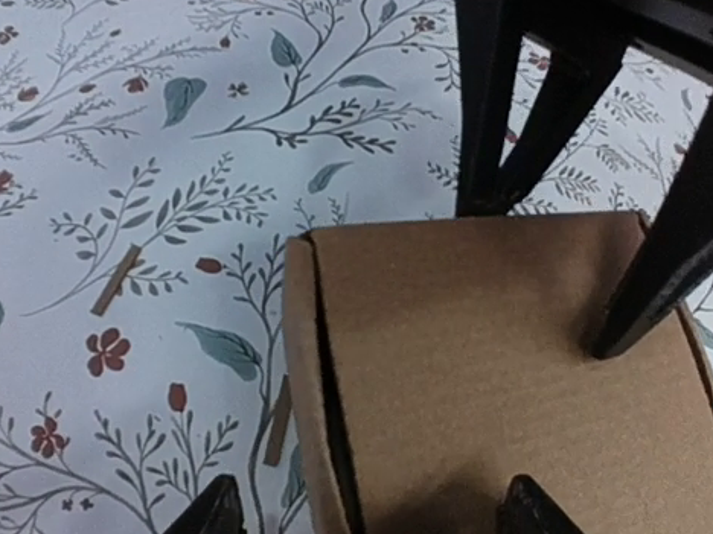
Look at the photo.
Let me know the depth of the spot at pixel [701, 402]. I'd estimate 11.5cm.
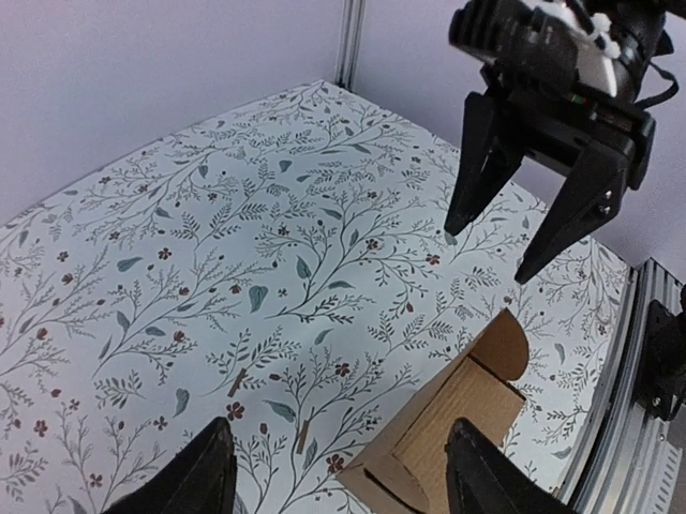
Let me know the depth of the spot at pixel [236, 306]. I'd estimate 35.6cm.
